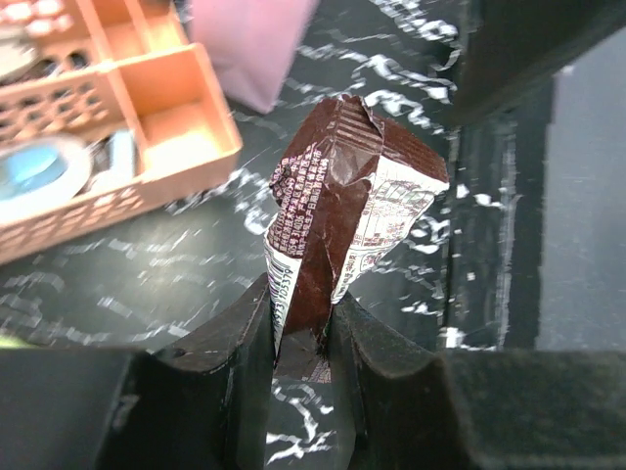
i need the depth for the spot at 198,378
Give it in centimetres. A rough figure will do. 4 cm.
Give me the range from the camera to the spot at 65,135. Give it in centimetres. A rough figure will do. 31 cm.
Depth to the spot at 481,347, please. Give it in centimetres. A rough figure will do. 41 cm.
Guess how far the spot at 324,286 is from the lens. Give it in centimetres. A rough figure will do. 10 cm.
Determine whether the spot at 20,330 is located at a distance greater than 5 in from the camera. Yep.
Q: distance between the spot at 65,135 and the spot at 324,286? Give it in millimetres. 307 mm.
